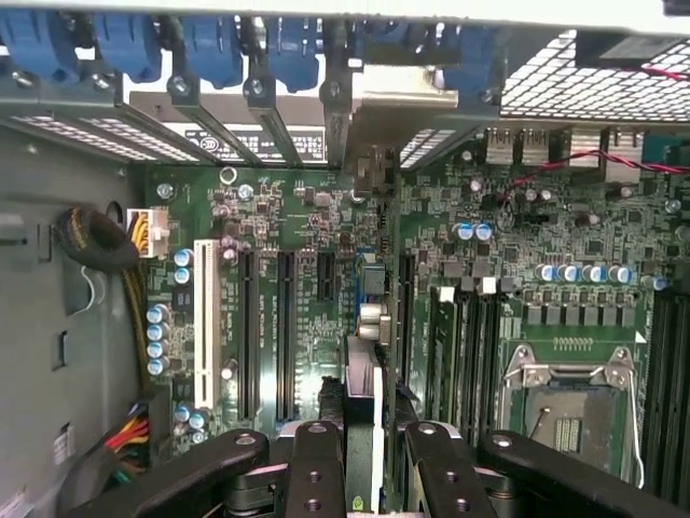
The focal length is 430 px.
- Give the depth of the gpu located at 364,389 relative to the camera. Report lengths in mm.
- 129 mm
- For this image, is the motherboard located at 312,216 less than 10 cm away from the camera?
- no
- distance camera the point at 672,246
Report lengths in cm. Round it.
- 23 cm
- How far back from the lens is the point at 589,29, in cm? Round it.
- 7 cm
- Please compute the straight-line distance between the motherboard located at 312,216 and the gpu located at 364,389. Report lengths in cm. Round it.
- 12 cm
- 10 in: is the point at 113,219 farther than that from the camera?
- no
